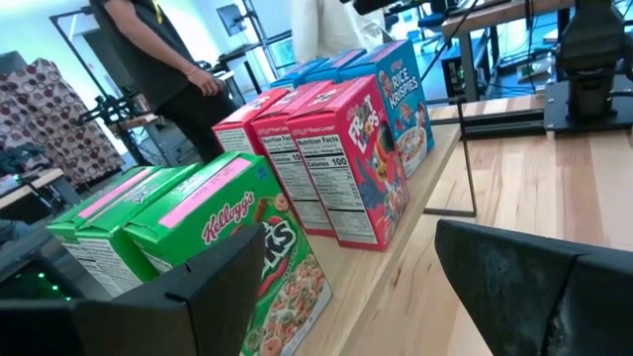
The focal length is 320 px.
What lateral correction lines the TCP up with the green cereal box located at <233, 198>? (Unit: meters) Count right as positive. -0.057
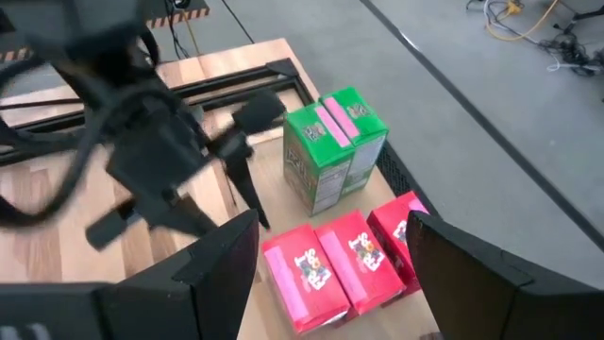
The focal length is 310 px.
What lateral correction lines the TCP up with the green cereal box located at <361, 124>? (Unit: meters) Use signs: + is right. 0.044
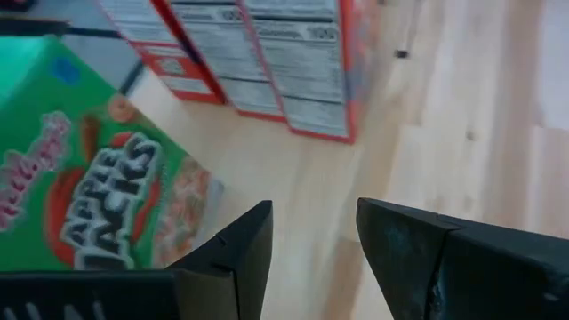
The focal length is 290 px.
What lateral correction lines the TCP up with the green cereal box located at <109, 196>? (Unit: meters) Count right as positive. -0.084
